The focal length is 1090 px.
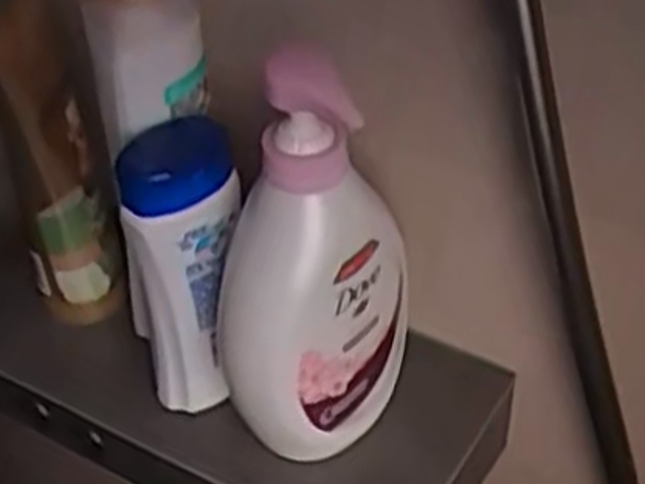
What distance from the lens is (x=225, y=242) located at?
522 mm

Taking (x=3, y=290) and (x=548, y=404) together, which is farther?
(x=3, y=290)

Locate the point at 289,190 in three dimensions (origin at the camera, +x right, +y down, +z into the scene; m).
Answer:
(-0.014, -0.022, 0.466)

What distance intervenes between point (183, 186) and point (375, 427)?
0.566 ft

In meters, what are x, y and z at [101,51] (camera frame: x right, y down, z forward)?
(-0.099, -0.086, 0.495)

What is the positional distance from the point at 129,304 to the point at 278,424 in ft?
0.425

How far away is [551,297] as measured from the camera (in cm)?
53.3

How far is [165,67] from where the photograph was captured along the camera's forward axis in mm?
508

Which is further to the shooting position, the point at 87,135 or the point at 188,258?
the point at 87,135

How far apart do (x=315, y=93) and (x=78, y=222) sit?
213 millimetres

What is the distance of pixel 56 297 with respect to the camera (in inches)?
24.12

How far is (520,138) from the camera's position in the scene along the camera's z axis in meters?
0.471

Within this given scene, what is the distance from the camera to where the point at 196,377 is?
1.838 ft

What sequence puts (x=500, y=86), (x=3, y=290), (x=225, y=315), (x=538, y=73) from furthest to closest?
(x=3, y=290), (x=225, y=315), (x=500, y=86), (x=538, y=73)

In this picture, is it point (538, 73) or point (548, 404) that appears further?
point (548, 404)

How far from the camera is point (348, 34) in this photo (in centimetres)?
56.7

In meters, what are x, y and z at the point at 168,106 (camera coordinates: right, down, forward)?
(-0.071, -0.063, 0.507)

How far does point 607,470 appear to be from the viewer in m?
0.592

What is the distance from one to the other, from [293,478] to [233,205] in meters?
0.143

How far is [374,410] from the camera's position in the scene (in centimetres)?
56.6

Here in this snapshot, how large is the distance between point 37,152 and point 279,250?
0.155 metres

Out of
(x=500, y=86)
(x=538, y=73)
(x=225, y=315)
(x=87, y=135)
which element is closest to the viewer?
(x=538, y=73)

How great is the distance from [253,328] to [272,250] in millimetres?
44
